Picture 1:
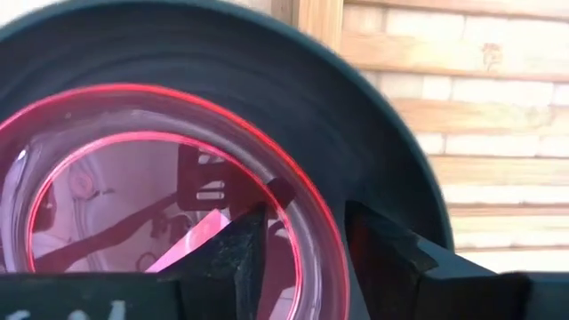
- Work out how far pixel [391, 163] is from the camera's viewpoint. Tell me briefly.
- It's 0.108 meters away.
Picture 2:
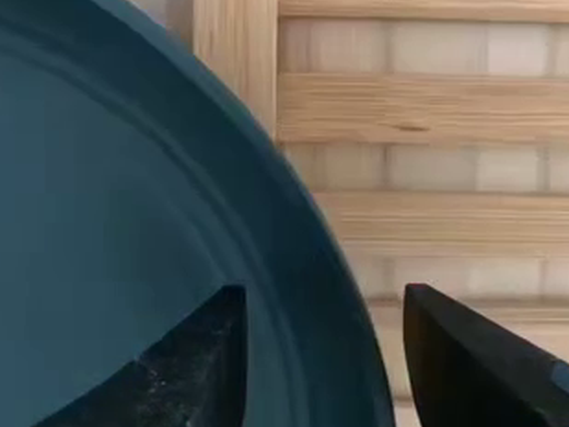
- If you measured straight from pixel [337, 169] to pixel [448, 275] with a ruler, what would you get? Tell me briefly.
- Somewhere around 0.037 meters.
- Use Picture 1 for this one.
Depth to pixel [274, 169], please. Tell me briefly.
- Depth: 0.110 meters.
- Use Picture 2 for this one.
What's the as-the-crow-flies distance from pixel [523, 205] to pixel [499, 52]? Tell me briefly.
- I get 0.036 meters.
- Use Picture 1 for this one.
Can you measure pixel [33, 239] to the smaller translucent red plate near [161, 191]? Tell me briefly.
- The distance is about 0.052 meters.
